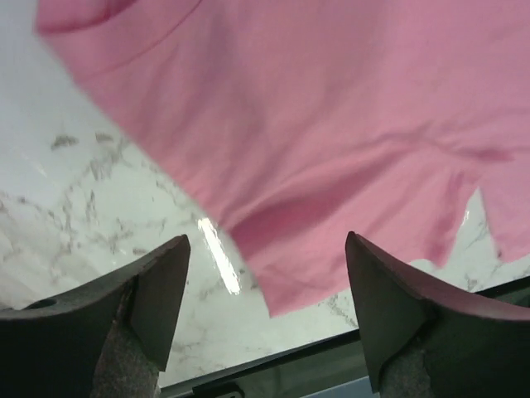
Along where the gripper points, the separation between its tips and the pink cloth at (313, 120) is 3 in.
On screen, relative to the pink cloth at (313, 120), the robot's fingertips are lower.
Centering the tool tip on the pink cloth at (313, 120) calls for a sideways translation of 1 in right.
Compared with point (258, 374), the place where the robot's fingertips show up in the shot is higher.
